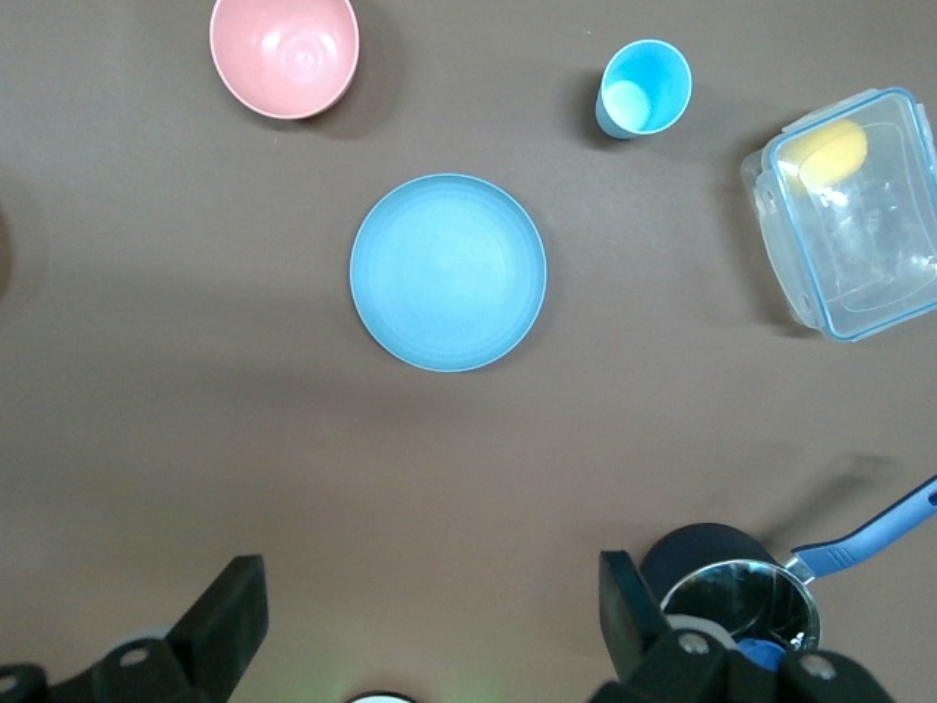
- How much is the width of the blue plate at column 447, row 255?
[A] 20.1 centimetres
[B] 10.1 centimetres
- [A] 20.1 centimetres
- Using depth, how far is the blue plate at column 447, row 255 from the pink plate at column 284, row 54?
[A] 120.5 centimetres
[B] 54.8 centimetres
[C] 264.9 centimetres
[D] 24.9 centimetres
- [D] 24.9 centimetres
